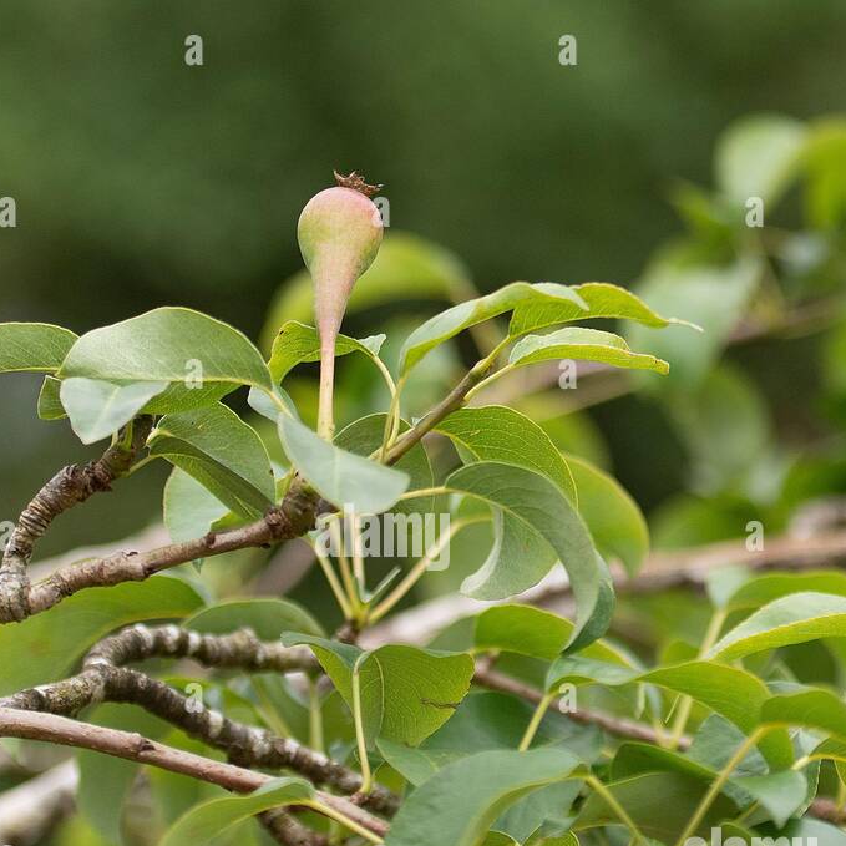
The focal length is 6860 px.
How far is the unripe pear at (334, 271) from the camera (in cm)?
142.5
